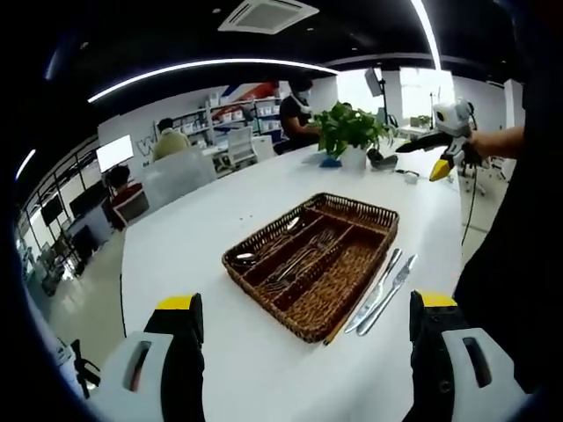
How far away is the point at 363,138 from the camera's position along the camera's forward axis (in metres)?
0.73

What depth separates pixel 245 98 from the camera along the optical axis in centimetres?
469.9

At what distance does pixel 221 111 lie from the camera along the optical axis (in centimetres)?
438.4

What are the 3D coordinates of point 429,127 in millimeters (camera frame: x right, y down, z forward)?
(2699, -1855, 2819)

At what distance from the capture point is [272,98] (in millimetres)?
4865

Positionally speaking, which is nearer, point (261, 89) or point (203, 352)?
point (203, 352)

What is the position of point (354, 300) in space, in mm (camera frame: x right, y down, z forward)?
(95, 143, 285)

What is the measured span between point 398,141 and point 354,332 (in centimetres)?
176.2

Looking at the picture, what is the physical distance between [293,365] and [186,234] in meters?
0.53

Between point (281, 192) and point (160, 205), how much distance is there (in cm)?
75.0

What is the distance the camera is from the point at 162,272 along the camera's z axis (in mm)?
385

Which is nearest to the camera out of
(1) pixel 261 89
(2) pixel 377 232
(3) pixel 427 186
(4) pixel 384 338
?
(4) pixel 384 338

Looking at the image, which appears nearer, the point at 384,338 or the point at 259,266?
the point at 384,338

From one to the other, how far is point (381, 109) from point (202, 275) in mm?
2380

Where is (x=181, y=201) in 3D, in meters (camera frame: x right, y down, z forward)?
(-0.617, -0.078, 0.833)

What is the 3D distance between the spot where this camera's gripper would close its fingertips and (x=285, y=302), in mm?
188

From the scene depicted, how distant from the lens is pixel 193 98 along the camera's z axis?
3.78m

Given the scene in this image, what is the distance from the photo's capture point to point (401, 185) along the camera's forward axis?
65.4 cm

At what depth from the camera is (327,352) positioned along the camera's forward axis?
21.4 centimetres

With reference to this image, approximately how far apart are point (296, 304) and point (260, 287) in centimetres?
8.1

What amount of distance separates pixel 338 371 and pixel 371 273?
18.7cm

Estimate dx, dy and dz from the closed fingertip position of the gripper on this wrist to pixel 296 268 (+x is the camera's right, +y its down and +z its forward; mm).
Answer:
(-4, 55, 243)

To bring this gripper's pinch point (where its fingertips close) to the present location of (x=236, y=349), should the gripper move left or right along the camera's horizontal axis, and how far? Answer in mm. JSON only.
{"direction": "left", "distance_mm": 97}

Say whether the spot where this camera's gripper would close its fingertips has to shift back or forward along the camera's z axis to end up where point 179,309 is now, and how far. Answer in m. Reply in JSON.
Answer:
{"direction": "back", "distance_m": 0.046}

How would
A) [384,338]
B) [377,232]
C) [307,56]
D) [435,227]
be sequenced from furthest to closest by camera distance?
1. [307,56]
2. [435,227]
3. [377,232]
4. [384,338]

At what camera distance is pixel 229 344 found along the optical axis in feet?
0.77

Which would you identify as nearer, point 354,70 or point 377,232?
point 377,232
